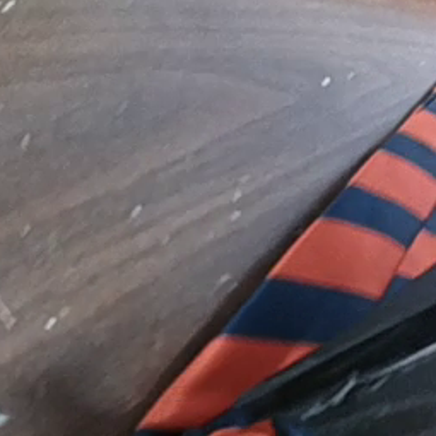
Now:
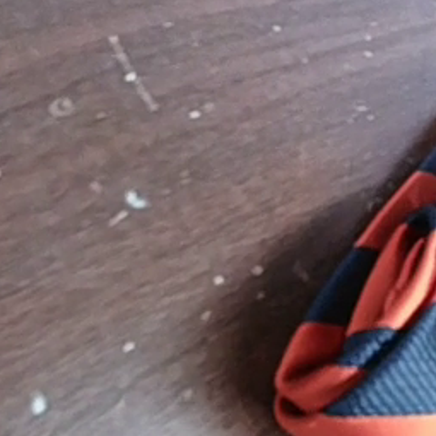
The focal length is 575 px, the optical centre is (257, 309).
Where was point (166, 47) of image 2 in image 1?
[24, 255]
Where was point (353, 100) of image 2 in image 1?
[215, 271]
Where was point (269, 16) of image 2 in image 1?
[130, 197]
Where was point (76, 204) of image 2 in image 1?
out of view
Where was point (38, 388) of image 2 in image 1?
out of view
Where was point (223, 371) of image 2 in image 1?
out of view
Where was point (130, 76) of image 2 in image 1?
out of view
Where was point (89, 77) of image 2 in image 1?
out of view
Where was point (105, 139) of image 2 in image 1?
out of view
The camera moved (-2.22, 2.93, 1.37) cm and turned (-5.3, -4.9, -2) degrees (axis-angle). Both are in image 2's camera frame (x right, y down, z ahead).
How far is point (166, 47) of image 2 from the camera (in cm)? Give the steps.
Same point in image 1: (24, 255)
Lens distortion: too large to triangulate
Depth by eye ≈ 11.0 cm
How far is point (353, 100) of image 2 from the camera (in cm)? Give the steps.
Same point in image 1: (215, 271)
Lens distortion: too large to triangulate
Depth by eye ≈ 14.1 cm
